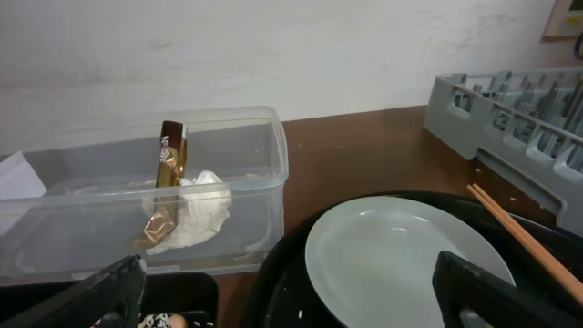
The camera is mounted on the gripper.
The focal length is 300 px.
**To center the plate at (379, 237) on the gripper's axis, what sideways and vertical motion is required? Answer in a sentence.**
The in-plane displacement from the gripper axis to the plate at (379, 237) amounts to 10 centimeters to the right and 15 centimeters down.

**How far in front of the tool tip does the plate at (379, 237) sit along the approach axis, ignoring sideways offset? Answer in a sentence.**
Along the gripper's pointing direction, the plate lies ahead of the fingertips by 19 centimeters.

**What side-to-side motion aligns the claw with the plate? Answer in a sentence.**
Measured sideways from the fingers, the position of the plate is 10 centimeters to the right.

